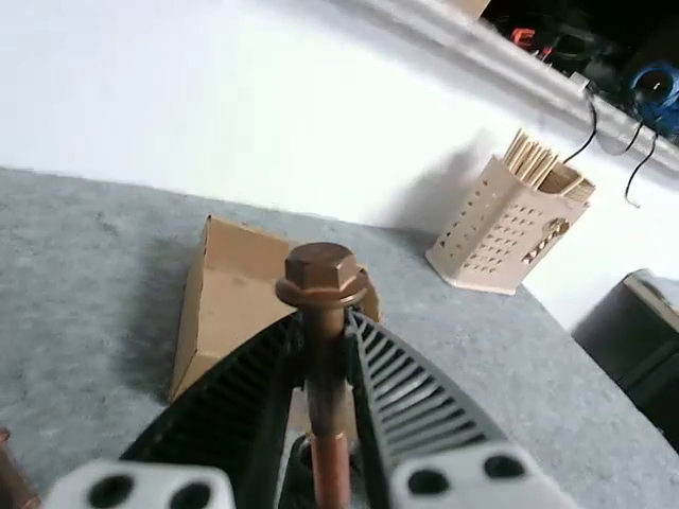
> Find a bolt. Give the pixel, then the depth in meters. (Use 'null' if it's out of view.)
[319, 278], 0.108 m
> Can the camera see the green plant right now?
No.
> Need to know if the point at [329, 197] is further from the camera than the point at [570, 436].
Yes.
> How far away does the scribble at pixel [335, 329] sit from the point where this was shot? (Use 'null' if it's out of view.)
null
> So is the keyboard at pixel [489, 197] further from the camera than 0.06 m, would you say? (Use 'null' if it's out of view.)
null
